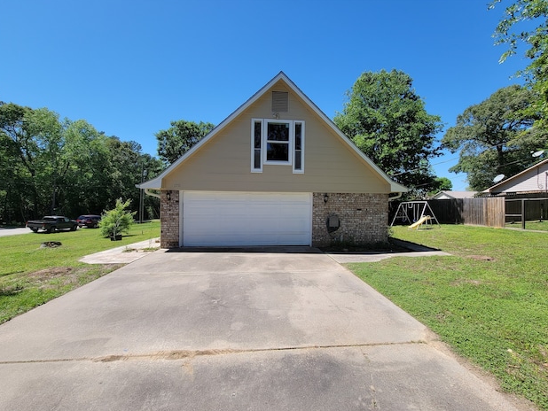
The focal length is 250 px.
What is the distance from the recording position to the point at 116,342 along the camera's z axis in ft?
10.4

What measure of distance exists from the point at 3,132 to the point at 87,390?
46172 mm

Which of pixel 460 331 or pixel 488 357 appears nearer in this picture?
pixel 488 357

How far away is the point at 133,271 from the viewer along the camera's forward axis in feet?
21.1

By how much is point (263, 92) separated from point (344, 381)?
928cm

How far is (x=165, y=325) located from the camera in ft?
11.9

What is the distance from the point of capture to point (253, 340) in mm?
3192

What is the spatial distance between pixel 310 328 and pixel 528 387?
220 centimetres

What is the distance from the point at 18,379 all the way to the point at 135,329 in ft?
3.77

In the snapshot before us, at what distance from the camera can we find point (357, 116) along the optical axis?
2447cm

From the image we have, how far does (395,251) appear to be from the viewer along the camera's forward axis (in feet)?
30.8

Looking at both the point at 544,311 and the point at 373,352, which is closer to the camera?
the point at 373,352

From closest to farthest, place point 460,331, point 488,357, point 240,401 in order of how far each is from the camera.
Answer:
point 240,401 → point 488,357 → point 460,331

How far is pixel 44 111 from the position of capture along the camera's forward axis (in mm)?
34527

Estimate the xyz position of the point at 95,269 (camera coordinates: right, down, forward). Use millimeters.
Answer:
(-4596, 1655, 6596)

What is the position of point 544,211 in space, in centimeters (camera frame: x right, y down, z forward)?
(2156, 45, 1983)

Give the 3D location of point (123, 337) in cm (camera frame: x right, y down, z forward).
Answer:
(-194, 171, 331)

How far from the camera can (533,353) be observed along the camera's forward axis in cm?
277

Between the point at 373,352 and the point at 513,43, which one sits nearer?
the point at 373,352

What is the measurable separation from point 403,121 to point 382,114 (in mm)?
2149

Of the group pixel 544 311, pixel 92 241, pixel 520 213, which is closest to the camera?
pixel 544 311

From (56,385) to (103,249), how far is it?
899 cm

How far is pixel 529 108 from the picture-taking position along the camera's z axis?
5.75 meters
